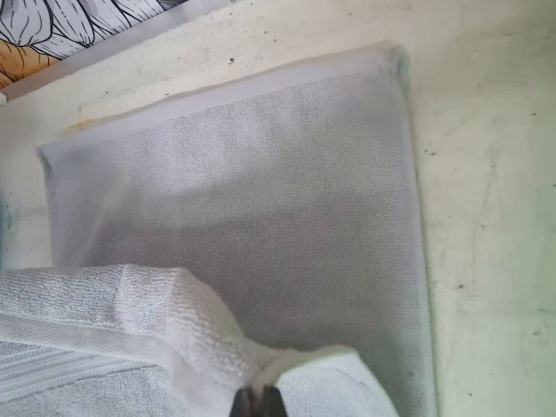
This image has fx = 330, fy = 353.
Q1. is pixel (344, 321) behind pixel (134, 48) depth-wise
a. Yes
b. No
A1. b

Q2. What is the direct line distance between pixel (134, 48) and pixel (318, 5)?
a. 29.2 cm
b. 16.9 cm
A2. b

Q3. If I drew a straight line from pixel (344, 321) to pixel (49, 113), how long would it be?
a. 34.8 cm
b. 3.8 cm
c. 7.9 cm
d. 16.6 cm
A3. a

